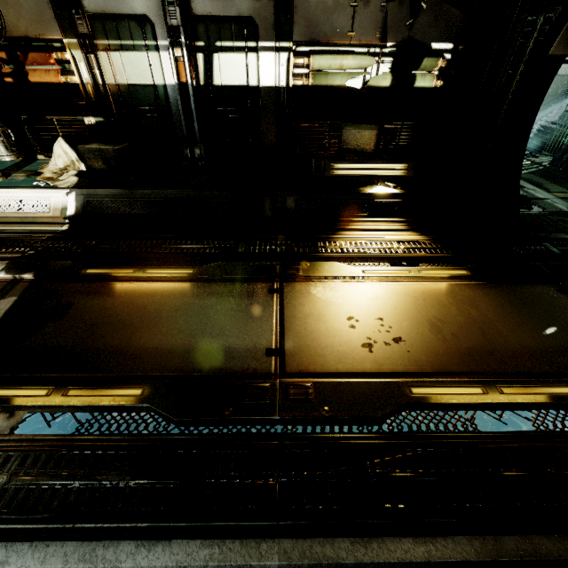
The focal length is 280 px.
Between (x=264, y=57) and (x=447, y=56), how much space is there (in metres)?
3.38

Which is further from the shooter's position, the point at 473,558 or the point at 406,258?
the point at 406,258

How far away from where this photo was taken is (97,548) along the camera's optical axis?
5.30 ft

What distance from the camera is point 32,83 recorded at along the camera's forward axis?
18.1 ft

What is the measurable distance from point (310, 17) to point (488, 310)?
18.1 ft

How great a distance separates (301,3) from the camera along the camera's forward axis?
4.81 meters

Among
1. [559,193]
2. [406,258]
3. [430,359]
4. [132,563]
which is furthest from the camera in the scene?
[559,193]

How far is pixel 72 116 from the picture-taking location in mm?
5777

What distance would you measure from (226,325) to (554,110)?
18.1 meters

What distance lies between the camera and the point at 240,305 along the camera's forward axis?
10.7ft

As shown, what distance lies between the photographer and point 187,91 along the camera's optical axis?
5410 millimetres

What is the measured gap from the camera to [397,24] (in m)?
4.97

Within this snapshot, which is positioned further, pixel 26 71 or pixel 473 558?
pixel 26 71

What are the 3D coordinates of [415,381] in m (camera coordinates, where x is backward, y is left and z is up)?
(-2.45, -1.14, -0.84)

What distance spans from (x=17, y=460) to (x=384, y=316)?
10.8 feet

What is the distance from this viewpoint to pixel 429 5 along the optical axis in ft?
15.8

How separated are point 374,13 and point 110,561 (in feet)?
24.5

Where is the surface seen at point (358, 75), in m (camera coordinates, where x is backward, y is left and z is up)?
(-5.36, -1.41, 3.92)

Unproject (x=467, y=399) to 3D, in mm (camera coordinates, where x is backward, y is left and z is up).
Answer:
(-2316, -1495, -945)

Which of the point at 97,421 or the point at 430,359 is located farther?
the point at 430,359

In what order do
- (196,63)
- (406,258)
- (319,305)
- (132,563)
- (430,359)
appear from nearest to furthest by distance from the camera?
(132,563) < (430,359) < (319,305) < (406,258) < (196,63)

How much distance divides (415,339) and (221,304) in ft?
6.93

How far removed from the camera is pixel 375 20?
4953mm
